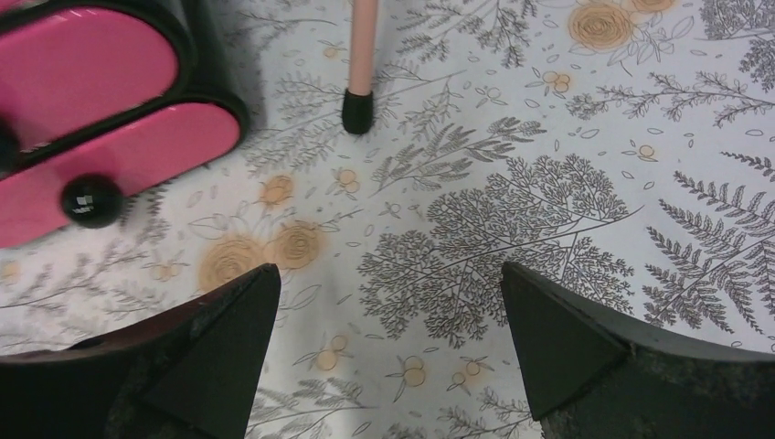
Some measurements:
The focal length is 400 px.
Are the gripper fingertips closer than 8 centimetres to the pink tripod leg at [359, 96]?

no

